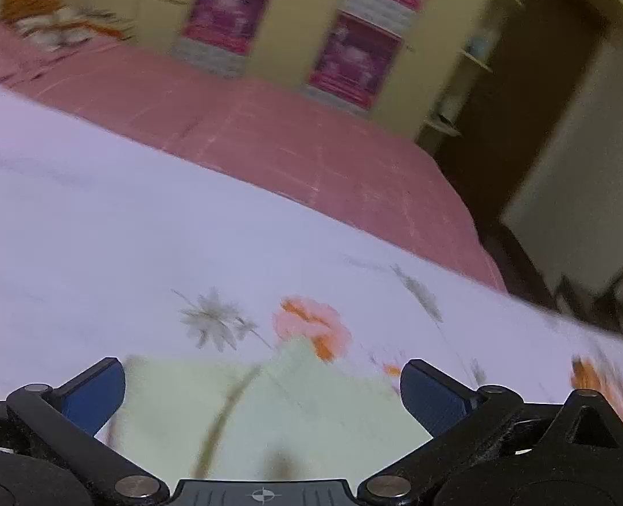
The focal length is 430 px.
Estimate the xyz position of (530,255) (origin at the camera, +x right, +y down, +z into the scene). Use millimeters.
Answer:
(1656, 11, 2959)

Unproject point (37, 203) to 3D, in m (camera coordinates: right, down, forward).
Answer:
(-0.170, -0.032, 0.230)

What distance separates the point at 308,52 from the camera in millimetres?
2170

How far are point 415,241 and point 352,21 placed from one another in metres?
1.569

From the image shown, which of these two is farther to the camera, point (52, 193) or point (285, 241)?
point (285, 241)

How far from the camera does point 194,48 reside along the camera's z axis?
2.125 meters

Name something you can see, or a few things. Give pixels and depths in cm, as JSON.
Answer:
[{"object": "lilac floral-printed bedspread", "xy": [34, 236], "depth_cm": 21.0}, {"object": "pink quilted blanket", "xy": [264, 127], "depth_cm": 126.7}, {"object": "small pale-yellow soft cloth garment", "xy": [264, 414], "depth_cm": 19.8}]

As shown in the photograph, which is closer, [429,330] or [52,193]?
[52,193]

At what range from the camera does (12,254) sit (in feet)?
0.633

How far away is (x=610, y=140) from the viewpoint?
2.429 metres

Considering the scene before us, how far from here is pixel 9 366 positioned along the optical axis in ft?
0.491

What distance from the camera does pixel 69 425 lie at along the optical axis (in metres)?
0.073

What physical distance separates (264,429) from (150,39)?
95.64 inches

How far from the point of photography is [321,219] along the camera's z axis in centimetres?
36.8

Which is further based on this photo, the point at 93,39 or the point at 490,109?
the point at 490,109

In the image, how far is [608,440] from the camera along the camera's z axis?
6.9 centimetres

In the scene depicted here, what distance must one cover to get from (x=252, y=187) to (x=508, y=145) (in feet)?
10.162

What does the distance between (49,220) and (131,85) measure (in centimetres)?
123.3
